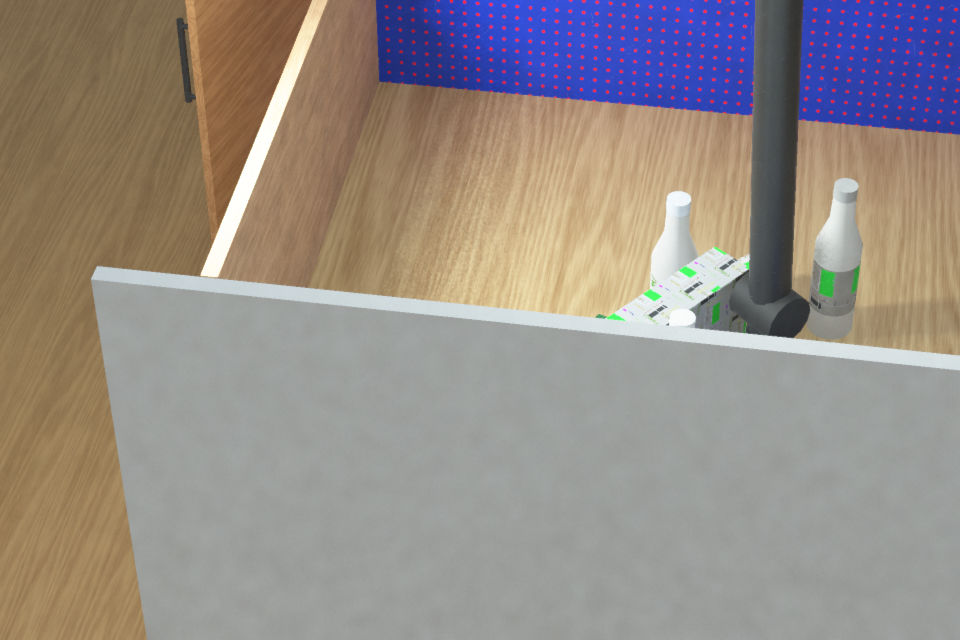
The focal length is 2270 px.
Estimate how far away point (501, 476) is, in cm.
224.3
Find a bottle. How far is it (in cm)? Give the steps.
Location: (836, 267)
Edges: (814, 255), (860, 261)
Apparent size = √((860 - 814)² + (261 - 255)²) = 46 px
True size ≈ 5.8 cm
Depth = focal length × true size / apparent size = 2270 × 5.8 / 46 = 286.2 cm
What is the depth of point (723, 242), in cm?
312.4
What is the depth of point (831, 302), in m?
2.929
